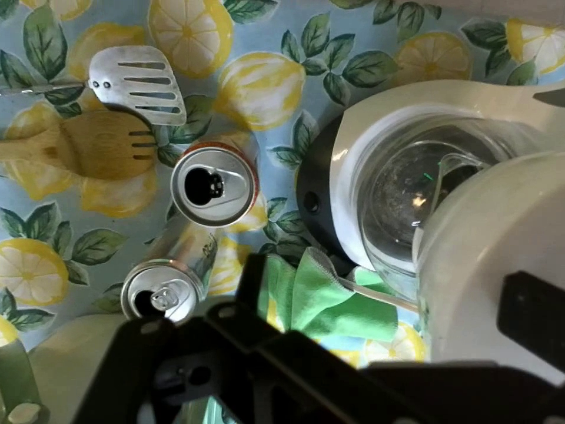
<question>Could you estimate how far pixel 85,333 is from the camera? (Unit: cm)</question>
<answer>About 41.3 cm.</answer>
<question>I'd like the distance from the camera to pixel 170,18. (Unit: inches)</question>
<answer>Estimated at 15.6 in.</answer>
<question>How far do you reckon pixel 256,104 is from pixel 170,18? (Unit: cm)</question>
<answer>That's roughly 10.5 cm.</answer>
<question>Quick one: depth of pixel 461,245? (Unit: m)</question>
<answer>About 0.159 m from the camera.</answer>
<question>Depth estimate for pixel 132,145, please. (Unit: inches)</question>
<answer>I'd say 16.4 in.</answer>
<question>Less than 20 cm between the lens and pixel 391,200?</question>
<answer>No</answer>
